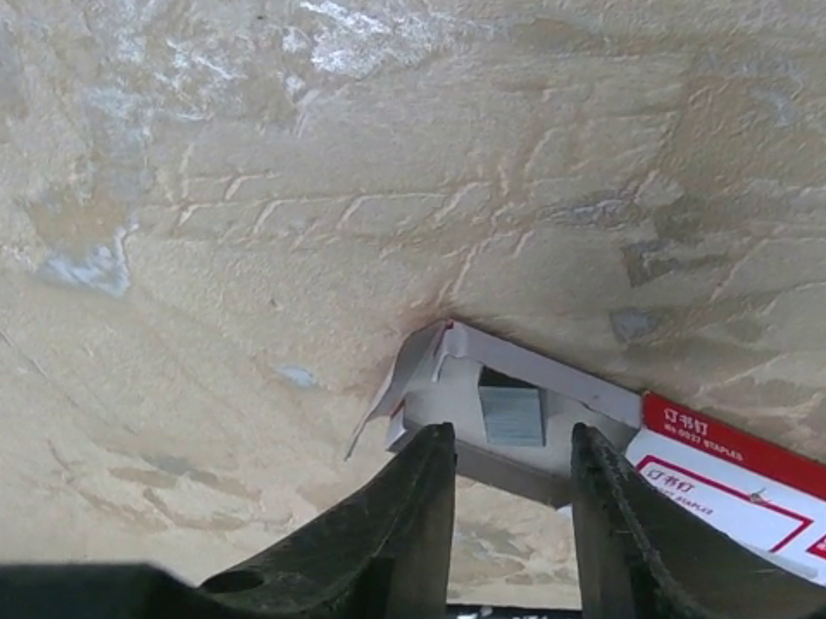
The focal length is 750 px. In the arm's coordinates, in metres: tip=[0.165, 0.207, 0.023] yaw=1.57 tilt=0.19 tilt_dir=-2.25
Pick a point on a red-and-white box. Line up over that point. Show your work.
Red-and-white box: at (806, 514)
Spot straight below the gripper: (518, 432)
Error right in the image ≈ 0.063 m
Error up in the image ≈ -0.017 m
Image right, in the arm's axes = (cos(yaw), sin(yaw)) = (cos(1.57), sin(1.57)) = (0.001, 1.000)
Image up, in the arm's axes = (-sin(yaw), cos(yaw)) = (-1.000, 0.001)
Move = error right × image right + error up × image up = 0.063 × (0.001, 1.000) + (-0.017) × (-1.000, 0.001) = (0.017, 0.063) m
New position = tip + move = (0.165, 0.207) + (0.017, 0.063) = (0.182, 0.270) m
Length of the move = √(0.017² + 0.063²) = 0.065 m
Already lined up (within 0.02 m)? 0.065 ≥ 0.02, so no
